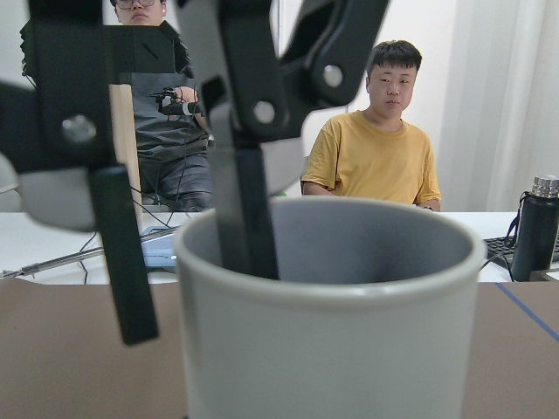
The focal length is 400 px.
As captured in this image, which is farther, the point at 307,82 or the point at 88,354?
the point at 88,354

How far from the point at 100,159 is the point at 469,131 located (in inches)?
108.03

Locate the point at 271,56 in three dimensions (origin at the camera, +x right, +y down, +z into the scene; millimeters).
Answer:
(-2, -38, 100)

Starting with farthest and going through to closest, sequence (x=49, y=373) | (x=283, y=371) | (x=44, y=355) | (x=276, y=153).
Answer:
(x=44, y=355), (x=49, y=373), (x=276, y=153), (x=283, y=371)

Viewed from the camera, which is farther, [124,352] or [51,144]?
[124,352]

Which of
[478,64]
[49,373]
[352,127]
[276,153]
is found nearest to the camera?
[276,153]

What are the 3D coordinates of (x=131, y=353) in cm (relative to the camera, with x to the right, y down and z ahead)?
(-17.0, 16.6, 46.1)

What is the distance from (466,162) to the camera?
256.8 cm

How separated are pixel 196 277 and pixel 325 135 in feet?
5.05

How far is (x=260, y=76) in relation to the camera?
0.10m

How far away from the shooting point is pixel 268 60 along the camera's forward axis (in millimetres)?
100

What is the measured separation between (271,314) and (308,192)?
1514 millimetres

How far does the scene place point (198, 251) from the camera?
12.1 cm

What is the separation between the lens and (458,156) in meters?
2.55

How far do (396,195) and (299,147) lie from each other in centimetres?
151.5

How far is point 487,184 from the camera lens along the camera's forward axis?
7.866ft

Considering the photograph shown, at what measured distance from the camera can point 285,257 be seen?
0.17 m

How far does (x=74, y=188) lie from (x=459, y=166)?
2.76 metres

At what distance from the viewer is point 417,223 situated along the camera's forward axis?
13.6 cm

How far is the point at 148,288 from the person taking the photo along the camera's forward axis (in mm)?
107

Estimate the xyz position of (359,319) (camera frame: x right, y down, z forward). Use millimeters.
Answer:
(16, 23, 82)

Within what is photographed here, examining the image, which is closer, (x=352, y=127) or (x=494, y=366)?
(x=494, y=366)
